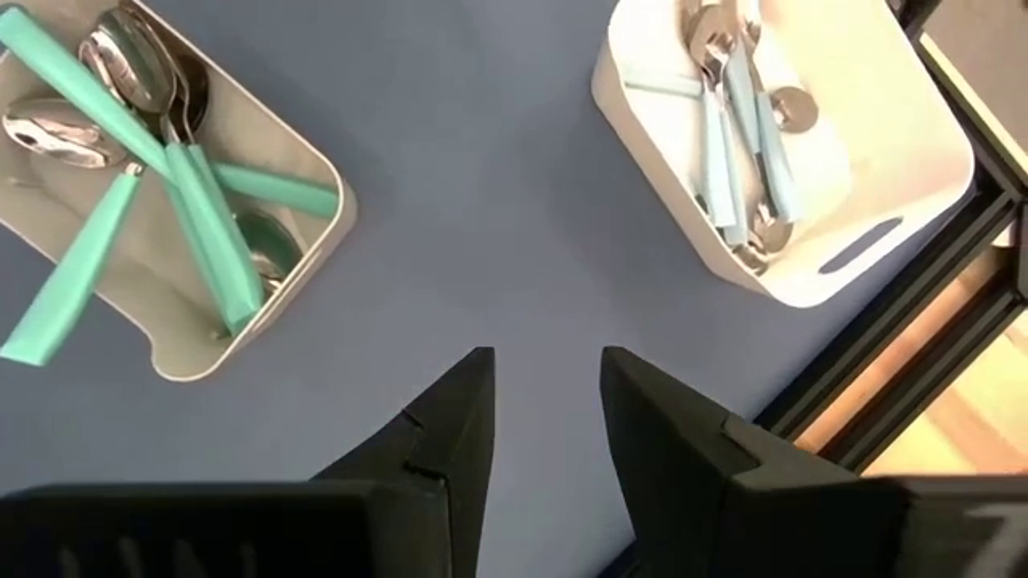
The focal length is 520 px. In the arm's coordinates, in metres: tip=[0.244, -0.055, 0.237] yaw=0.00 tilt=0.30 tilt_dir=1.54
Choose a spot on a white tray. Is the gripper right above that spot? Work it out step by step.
White tray: pixel (900, 161)
Where the gripper would land: (524, 294)
Offset right in the picture ≈ 0.232 m
Offset up in the picture ≈ 0.084 m
Picture right, in the arm's axes = (cos(yaw), sin(yaw)) = (cos(0.00), sin(0.00)) = (1.000, 0.000)
Picture up, in the arm's axes = (-sin(yaw), cos(yaw)) = (0.000, 1.000)
Move = offset right × picture right + offset up × picture up = 0.232 × (1.000, 0.000) + 0.084 × (0.000, 1.000) = (0.232, 0.084) m
Target = tip + move = (0.244, -0.055) + (0.232, 0.084) = (0.476, 0.029) m
Distance to move = √(0.232² + 0.084²) = 0.247 m
Lined up (within 0.02 m)? 0.247 ≥ 0.02, so no
